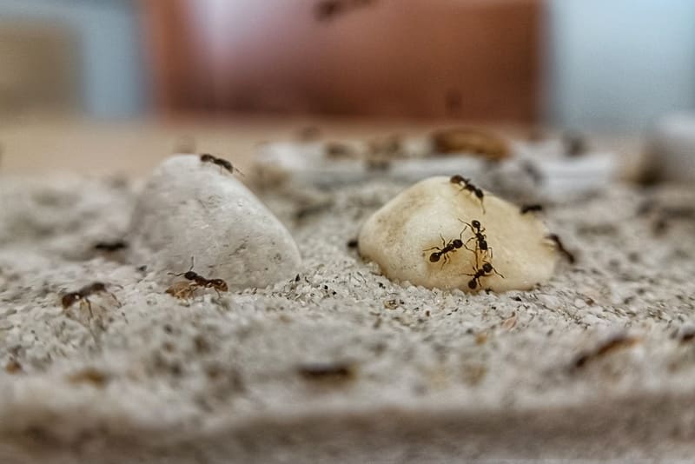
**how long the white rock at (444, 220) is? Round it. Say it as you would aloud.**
two centimetres

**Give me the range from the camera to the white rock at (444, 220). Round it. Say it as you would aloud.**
eleven centimetres

